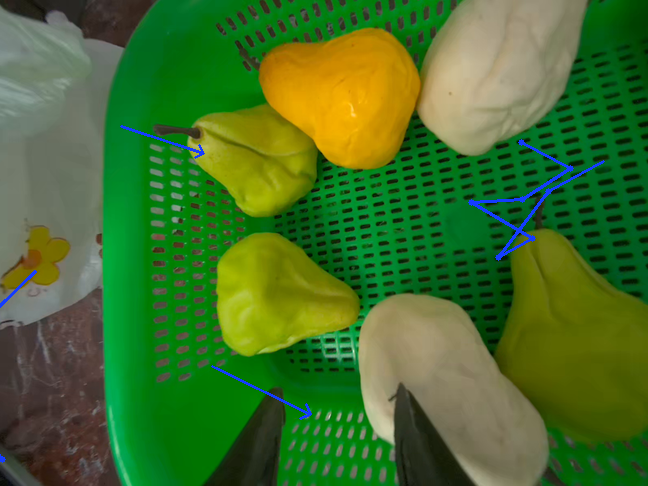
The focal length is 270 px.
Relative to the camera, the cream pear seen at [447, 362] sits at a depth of 11.0 cm.
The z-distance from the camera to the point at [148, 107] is 16.6 cm.
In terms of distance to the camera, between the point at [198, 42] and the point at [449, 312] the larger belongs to the point at [198, 42].
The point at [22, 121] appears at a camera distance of 14.8 cm.
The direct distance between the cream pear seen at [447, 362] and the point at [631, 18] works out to 20.4 cm.
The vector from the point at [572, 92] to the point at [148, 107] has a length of 25.4 cm.
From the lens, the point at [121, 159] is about 15.7 cm away.
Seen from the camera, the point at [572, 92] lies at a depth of 15.9 cm.
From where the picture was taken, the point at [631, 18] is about 14.4 cm away.
